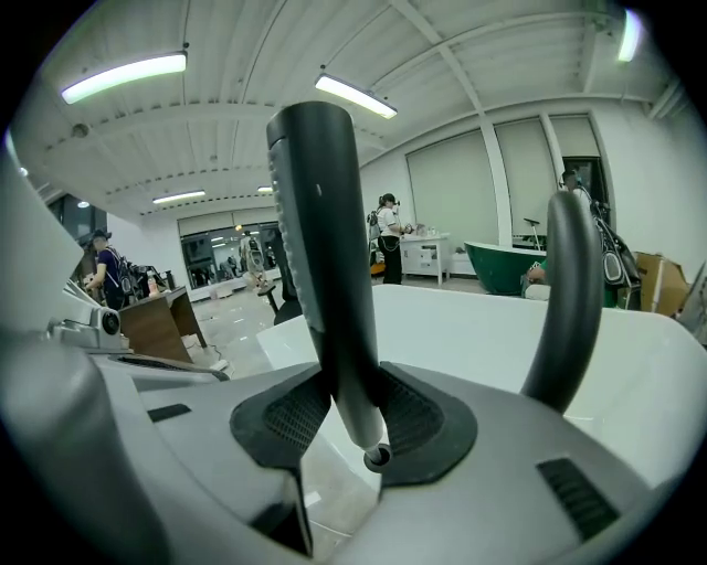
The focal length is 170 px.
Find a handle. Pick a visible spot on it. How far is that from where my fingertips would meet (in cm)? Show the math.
Where the fingertips would meet: pixel (346, 358), depth: about 10.7 cm
Handle: pixel (310, 136), depth: about 5.1 cm
Forward = object depth - fingertip depth = 5.1 - 10.7 = -5.6 cm
Right of the fingertips: about -1.1 cm
Down from the fingertips: about -10.8 cm
Straight-line distance = sqrt(forward^2 + right^2 + down^2) = sqrt((-5.6)^2 + (-1.1)^2 + (-10.8)^2) = 12.2 cm
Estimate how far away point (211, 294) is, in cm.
399.2
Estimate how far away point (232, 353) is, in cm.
140.6
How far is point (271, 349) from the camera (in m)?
0.470
